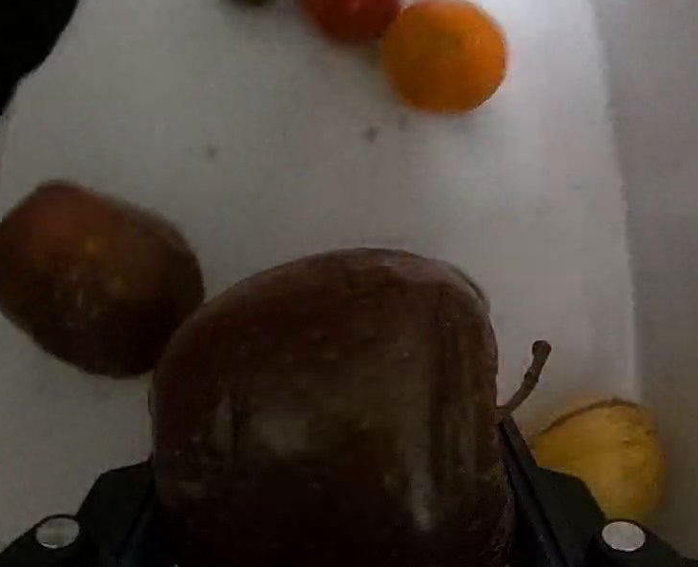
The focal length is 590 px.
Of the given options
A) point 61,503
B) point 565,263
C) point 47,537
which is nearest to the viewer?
point 47,537

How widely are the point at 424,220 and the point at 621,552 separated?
0.472 ft

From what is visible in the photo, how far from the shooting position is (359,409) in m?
0.075

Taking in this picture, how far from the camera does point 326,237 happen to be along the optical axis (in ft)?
0.651

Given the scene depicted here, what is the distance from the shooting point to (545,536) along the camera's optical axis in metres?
0.079

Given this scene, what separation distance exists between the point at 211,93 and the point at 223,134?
0.060ft

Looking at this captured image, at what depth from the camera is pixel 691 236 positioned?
17.9 cm

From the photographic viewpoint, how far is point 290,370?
7.7cm

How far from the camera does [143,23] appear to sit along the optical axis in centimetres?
21.2

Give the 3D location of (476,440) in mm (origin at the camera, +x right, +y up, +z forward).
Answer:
(18, -23, 81)

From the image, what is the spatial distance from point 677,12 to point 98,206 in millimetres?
210

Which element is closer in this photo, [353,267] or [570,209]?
[353,267]

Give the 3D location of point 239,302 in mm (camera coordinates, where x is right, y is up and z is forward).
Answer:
(-16, -3, 87)

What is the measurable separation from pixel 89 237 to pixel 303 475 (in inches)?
3.98

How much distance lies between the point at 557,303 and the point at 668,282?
0.044m

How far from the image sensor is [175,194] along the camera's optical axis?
201 millimetres

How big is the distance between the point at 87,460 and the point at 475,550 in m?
0.145

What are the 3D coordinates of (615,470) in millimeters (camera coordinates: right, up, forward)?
(83, -58, 163)

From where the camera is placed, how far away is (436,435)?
0.251 feet

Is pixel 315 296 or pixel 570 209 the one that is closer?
pixel 315 296

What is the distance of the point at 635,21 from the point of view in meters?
0.202

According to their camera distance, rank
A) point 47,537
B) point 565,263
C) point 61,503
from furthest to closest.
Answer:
point 565,263, point 61,503, point 47,537
